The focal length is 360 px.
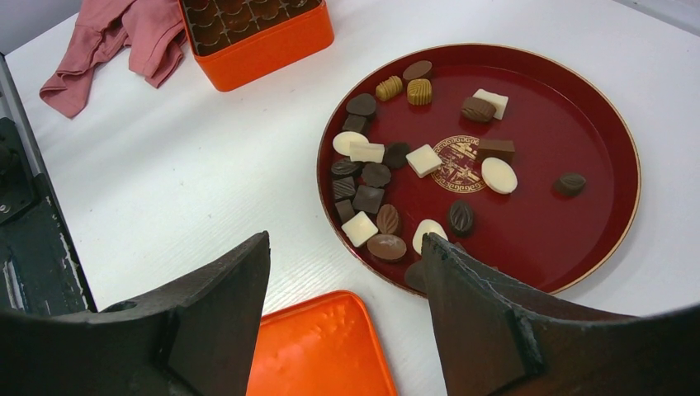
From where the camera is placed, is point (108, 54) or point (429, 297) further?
point (108, 54)

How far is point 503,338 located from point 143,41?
62.1 cm

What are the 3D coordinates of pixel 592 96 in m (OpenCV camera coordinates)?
(0.249, -0.104, 0.361)

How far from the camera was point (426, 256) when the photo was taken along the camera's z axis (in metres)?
0.140

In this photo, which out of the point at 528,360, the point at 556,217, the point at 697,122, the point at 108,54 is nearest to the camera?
the point at 528,360

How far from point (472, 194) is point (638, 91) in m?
0.219

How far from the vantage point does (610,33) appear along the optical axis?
420 millimetres

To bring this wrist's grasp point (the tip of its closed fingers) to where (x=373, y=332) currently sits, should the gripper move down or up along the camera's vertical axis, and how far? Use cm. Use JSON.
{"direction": "down", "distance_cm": 9.9}

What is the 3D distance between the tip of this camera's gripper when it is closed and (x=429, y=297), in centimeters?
4.1

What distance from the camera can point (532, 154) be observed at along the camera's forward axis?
363 millimetres

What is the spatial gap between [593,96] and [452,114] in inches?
5.43

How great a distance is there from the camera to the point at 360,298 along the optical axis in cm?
32.4

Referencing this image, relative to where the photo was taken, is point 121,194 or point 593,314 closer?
point 593,314

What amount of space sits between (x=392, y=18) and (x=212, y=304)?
505mm

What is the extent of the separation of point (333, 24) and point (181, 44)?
239 mm

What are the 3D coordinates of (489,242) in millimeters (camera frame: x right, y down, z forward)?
(132, 40, 331)

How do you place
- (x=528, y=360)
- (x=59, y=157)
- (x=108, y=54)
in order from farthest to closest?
(x=108, y=54) → (x=59, y=157) → (x=528, y=360)

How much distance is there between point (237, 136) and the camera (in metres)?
0.450

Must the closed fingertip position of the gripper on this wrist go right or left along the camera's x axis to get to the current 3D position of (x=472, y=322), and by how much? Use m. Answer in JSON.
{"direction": "right", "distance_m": 0.033}

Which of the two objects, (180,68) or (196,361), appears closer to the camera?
(196,361)

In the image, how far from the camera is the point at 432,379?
293 mm

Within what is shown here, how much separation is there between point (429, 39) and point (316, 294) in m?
0.354

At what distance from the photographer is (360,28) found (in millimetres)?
499

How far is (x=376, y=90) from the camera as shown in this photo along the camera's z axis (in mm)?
425

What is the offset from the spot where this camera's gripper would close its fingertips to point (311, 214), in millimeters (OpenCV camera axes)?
(-37, 0, 232)

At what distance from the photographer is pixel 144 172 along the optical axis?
1.483 feet

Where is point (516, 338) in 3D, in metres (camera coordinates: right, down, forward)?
(0.031, 0.026, 0.065)
